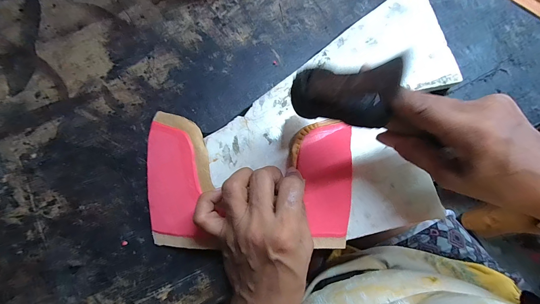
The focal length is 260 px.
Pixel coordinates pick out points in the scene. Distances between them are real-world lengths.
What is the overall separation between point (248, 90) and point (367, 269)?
0.255 metres

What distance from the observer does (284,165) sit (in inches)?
10.32

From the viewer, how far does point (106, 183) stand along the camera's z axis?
0.899 ft

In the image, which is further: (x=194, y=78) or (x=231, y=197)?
(x=194, y=78)

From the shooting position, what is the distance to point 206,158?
25.9 centimetres

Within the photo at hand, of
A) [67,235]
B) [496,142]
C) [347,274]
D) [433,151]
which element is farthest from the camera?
[347,274]

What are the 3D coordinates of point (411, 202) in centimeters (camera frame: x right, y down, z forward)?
(14.2, 5.0, 25.9)

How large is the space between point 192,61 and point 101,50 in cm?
10.8

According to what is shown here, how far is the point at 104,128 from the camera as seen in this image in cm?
28.7

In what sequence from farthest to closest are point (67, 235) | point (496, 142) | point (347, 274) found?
point (347, 274) > point (67, 235) > point (496, 142)

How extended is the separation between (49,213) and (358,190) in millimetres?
314

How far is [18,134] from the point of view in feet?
0.918

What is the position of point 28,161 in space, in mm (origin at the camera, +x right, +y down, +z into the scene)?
(-256, 10, 274)

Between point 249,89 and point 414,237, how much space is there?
272 millimetres

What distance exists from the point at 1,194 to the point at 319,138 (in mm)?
332

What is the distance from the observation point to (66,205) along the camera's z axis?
266mm

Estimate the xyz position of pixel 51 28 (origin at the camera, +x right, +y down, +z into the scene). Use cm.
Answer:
(-26.6, -15.0, 31.4)

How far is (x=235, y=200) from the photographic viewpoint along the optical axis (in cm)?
20.4

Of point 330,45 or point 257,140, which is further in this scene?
point 330,45

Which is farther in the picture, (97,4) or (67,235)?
(97,4)

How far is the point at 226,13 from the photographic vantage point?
12.94 inches

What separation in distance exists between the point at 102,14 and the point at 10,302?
323mm

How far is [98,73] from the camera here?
302 millimetres
